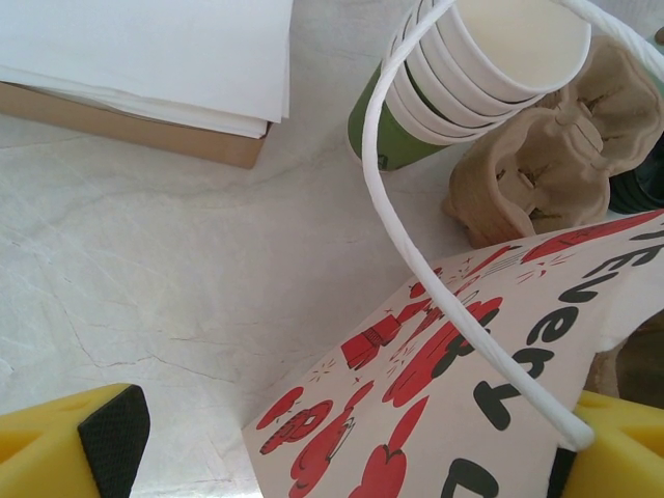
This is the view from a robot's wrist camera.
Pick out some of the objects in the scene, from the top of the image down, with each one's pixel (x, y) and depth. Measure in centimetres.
white paper stack: [220, 65], 25.8 cm
brown cardboard box: [16, 101], 24.8 cm
green paper cup: [397, 147], 28.7 cm

